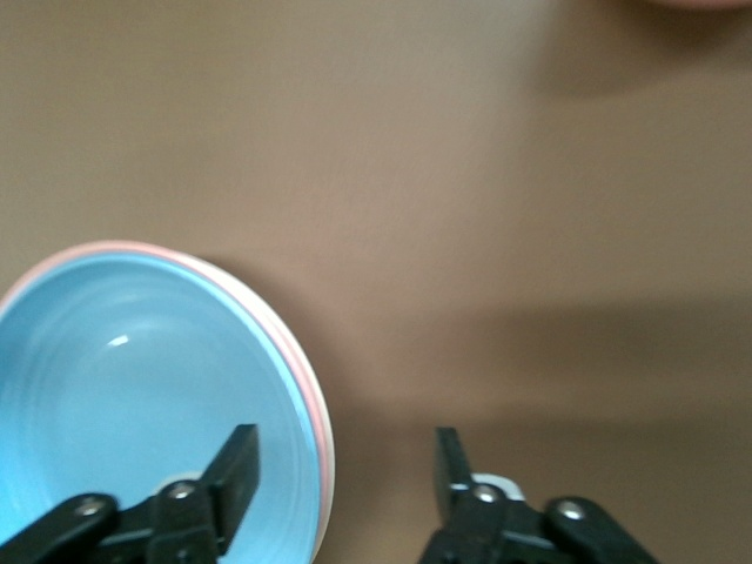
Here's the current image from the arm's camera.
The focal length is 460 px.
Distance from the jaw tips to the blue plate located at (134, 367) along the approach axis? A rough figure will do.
6 cm.
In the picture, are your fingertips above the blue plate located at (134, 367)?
No.
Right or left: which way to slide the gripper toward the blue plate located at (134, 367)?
Left.
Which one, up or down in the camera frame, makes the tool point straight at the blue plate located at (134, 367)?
Up.
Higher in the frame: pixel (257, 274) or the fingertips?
Pixel (257, 274).
